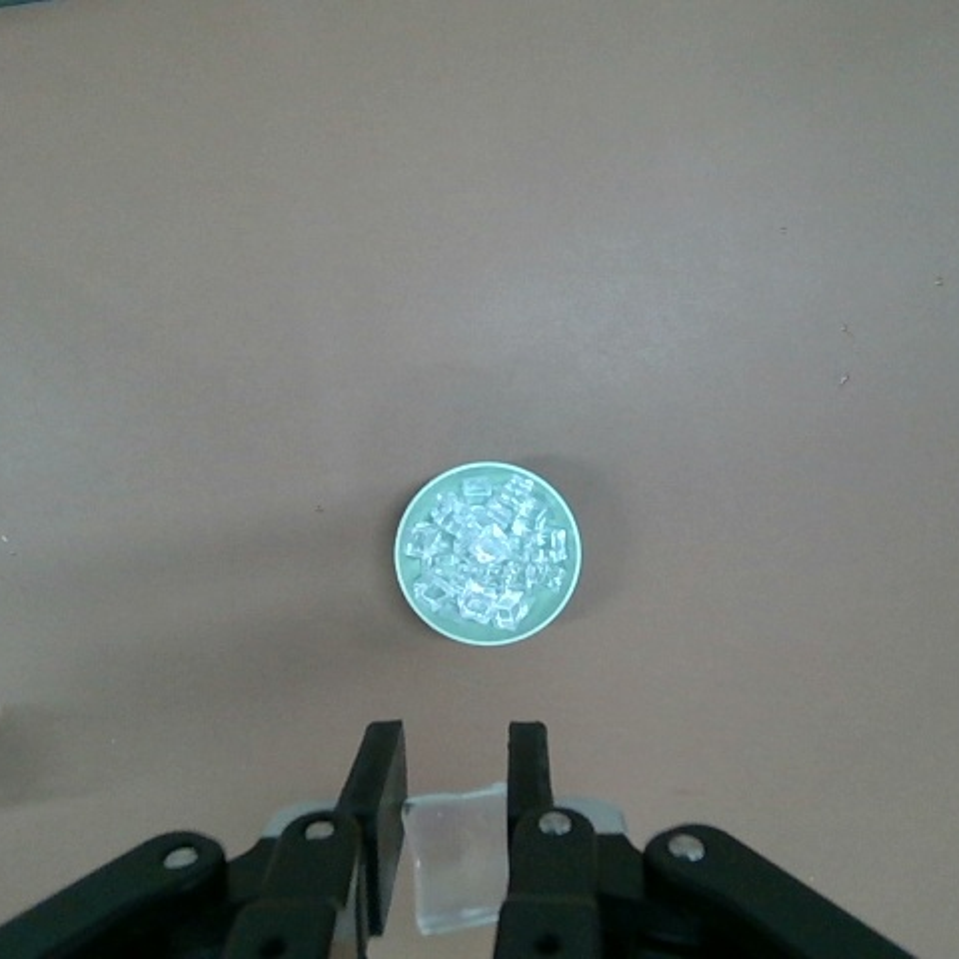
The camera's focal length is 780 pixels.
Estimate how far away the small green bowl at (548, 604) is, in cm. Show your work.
Real size ≈ 13.4 cm
Edges: (487, 462), (487, 644)
Size in pixels = 644 - 462 = 182 px
Distance from the camera = focal length · real size / size in pixels = 780 · 13.4 / 182 = 57.4 cm
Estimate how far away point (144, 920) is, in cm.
9.8
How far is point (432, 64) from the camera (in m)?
0.57
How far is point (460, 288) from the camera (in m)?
0.59
